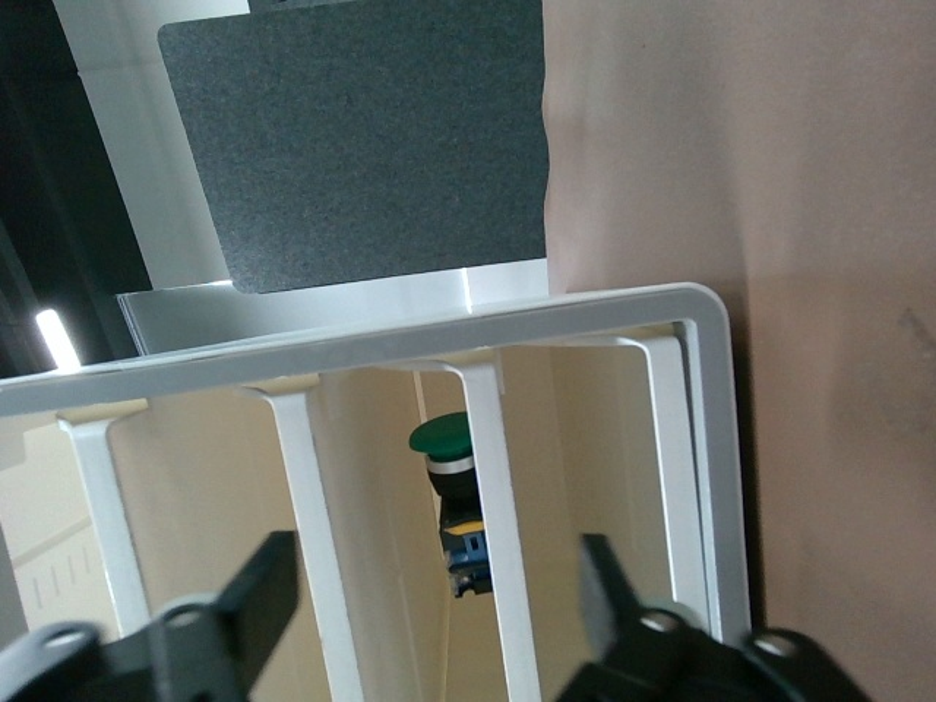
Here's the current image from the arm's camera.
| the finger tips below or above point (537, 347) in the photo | below |
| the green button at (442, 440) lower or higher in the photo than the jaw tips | higher |
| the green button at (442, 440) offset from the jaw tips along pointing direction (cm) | 8.6 |
